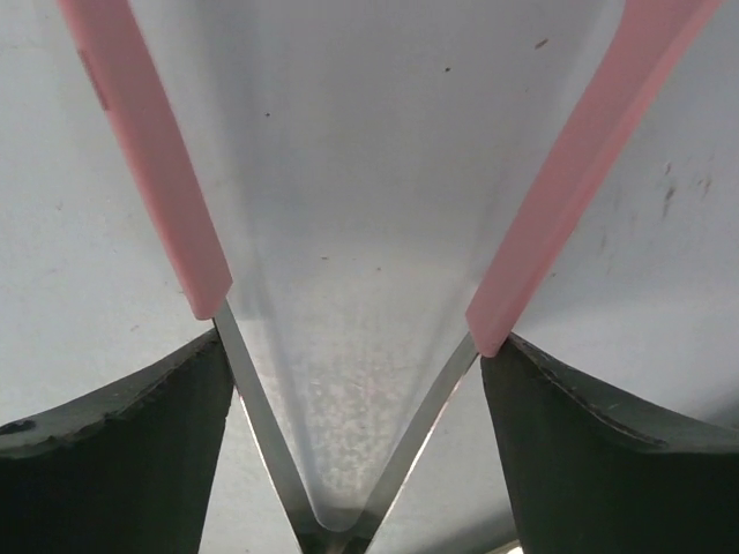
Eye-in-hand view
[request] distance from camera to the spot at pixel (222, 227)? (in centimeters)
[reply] Roughly 14.4 cm from the viewpoint.
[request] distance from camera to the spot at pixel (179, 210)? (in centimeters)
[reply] Roughly 13.3 cm from the viewpoint.
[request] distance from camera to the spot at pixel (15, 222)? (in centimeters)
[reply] Roughly 14.6 cm from the viewpoint.
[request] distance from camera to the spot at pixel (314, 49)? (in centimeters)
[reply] Roughly 12.4 cm from the viewpoint.
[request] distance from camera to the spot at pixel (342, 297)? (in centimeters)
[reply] Roughly 15.1 cm from the viewpoint.
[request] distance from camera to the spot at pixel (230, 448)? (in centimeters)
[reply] Roughly 17.7 cm from the viewpoint.
